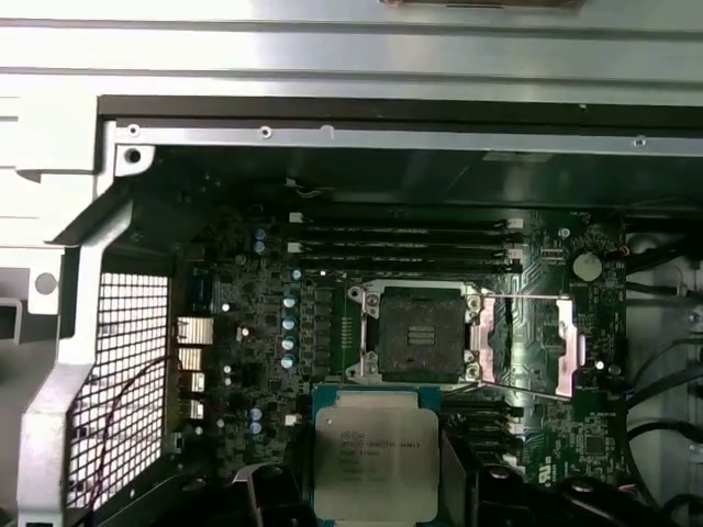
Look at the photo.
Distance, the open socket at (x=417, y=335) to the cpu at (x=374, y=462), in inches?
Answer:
Approximately 6.3 inches
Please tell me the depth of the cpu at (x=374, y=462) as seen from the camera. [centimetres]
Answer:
Approximately 14.9 centimetres
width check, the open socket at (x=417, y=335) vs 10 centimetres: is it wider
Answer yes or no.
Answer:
No
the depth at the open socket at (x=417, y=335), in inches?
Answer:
Approximately 11.9 inches
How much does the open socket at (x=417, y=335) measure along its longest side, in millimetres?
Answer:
Approximately 136 millimetres
